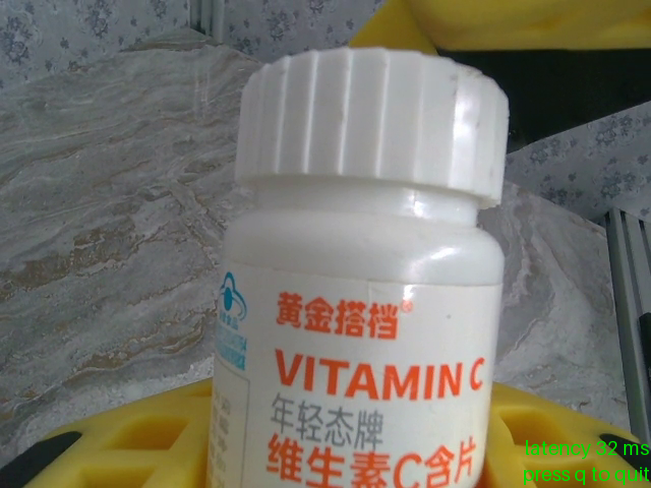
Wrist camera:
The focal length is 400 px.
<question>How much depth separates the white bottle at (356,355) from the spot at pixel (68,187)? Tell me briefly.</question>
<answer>Looks like 31.8 cm.</answer>
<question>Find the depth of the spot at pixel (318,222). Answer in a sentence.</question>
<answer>The depth is 4.7 cm.</answer>
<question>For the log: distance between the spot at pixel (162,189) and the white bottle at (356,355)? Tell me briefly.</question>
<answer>Just about 39.1 cm.</answer>
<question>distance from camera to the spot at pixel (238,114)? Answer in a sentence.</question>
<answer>The camera is 50.7 cm from the spot at pixel (238,114).</answer>
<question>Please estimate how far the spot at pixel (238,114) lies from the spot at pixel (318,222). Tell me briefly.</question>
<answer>50.2 cm</answer>
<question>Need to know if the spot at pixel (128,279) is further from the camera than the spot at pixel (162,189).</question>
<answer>no</answer>
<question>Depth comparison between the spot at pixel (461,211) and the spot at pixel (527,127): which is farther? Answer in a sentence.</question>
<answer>My answer is the spot at pixel (527,127).</answer>
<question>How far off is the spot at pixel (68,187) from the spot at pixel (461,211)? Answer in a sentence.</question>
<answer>They're about 40.8 cm apart.</answer>
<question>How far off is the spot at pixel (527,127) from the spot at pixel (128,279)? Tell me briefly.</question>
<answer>About 30.3 cm.</answer>
